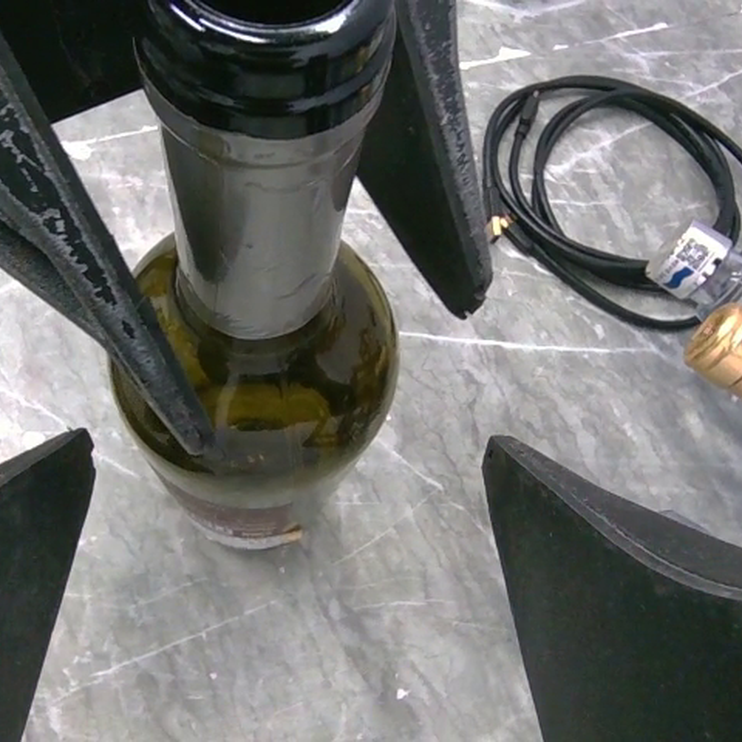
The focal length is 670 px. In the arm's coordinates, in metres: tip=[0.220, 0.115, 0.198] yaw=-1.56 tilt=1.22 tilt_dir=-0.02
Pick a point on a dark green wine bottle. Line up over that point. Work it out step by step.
Dark green wine bottle: at (263, 292)
Spot straight below the gripper: (284, 454)
Gap right in the picture ≈ -0.006 m
Gap up in the picture ≈ 0.017 m
Picture right, in the arm's axes = (cos(yaw), sin(yaw)) = (cos(-1.56), sin(-1.56)) = (0.011, -1.000)
Picture up, in the arm's axes = (-sin(yaw), cos(yaw)) = (1.000, 0.011)
Move = gap right × picture right + gap up × picture up = -0.006 × (0.011, -1.000) + 0.017 × (1.000, 0.011) = (0.017, 0.006) m
Target = tip + move = (0.220, 0.115) + (0.017, 0.006) = (0.237, 0.121) m
Length of the move = √(0.017² + 0.006²) = 0.018 m
Lined up before moving (within 0.02 m)? 0.018 < 0.02, so yes
